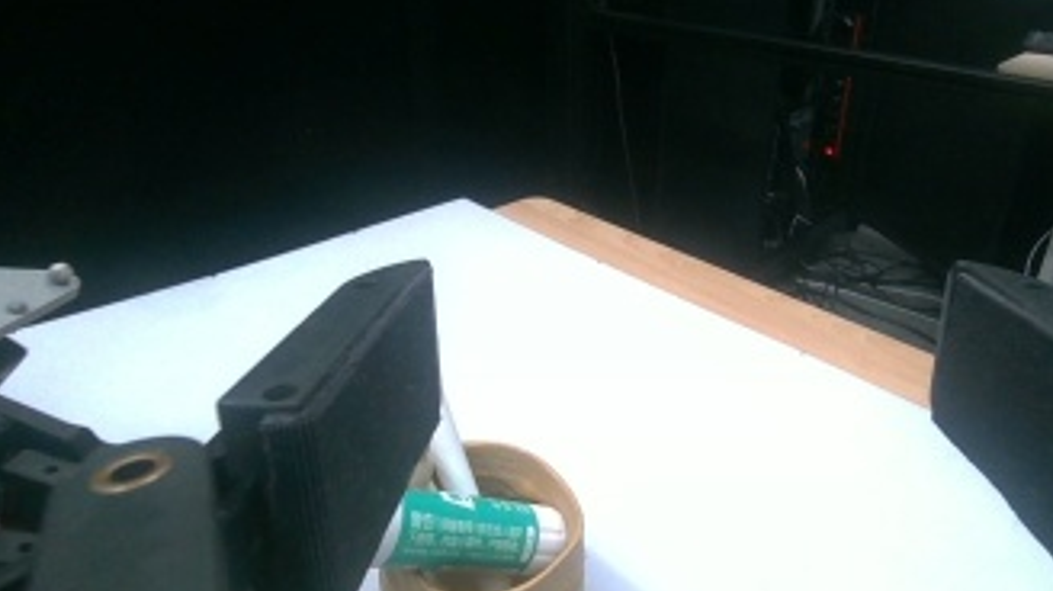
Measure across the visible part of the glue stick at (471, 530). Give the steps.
Physical size ≈ 2.3 cm
Edge pixels: (469, 566), (474, 496)
Size in the image = sqrt((474 - 469)^2 + (566 - 496)^2) = 70 px
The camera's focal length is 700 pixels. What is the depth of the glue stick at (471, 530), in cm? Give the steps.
Depth = focal length * physical size / size in the image = 700 * 2.3 / 70 = 23.0 cm
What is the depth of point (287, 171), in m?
1.286
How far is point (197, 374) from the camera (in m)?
0.445
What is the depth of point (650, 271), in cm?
64.0
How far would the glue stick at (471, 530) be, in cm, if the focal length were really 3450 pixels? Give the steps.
Depth = focal length * physical size / size in the image = 3450 * 2.3 / 70 = 113.4 cm
